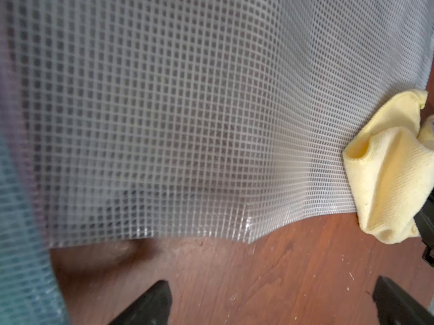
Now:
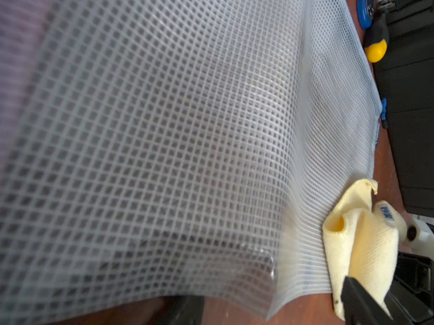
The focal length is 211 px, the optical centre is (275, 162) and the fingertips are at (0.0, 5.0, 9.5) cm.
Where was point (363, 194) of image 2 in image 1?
[407, 109]
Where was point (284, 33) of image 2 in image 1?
out of view
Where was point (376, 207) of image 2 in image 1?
[427, 122]
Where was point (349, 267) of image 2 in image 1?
[374, 190]
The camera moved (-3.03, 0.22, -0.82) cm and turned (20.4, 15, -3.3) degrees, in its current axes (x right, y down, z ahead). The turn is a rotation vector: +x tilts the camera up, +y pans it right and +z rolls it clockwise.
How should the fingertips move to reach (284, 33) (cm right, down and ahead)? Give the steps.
In image 1: out of view, so can't triangulate
Depth ≈ 11.2 cm
Right of the camera ≈ 0.5 cm
Down from the camera ≈ -6.5 cm
Offset = (right, down, depth) − fingertips = (0.5, -6.5, 11.2) − (0.0, 5.0, 9.5) = (0.5, -11.5, 1.7) cm
Between the fingers? no
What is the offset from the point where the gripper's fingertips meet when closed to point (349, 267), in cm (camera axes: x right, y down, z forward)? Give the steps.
In image 1: (374, 190)
Lens distortion: small
Without the rotation = (374, 190) rotated by (-20.4, -15, 3.3) degrees = (316, 273)
Shift in x = 316 − 349 = -33 px
Pixels from centre = 316 − 275 = 41 px
Depth = (focal length × move right − pixels from centre × move ahead) ÷ shift = (211 × (-3.03) − 41 × (-0.82)) ÷ (-33) = (-639.33 − (-33.62)) ÷ (-33) = -605.71 ÷ (-33) = 18.4 cm
Right of the camera ≈ 6.4 cm
Down from the camera ≈ 8.5 cm
Offset = (right, down, depth) − fingertips = (6.4, 8.5, 18.4) − (0.0, 5.0, 9.5) = (6.4, 3.5, 8.9) cm
Between the fingers? no
